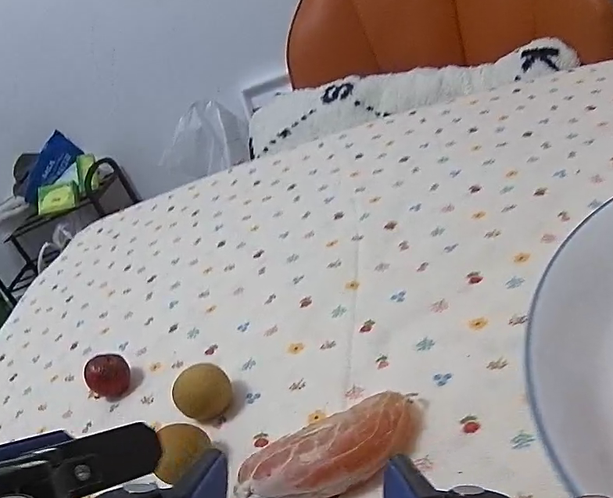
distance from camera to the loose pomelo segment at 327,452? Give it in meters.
About 0.190 m.
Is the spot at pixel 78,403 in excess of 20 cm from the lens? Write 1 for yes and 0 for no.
1
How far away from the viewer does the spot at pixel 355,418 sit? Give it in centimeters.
About 20.0 cm.
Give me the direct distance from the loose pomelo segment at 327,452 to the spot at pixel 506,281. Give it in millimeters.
About 122 mm.
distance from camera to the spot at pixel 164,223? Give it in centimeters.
About 48.4 cm.
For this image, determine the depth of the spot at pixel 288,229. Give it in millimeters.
About 383 mm.
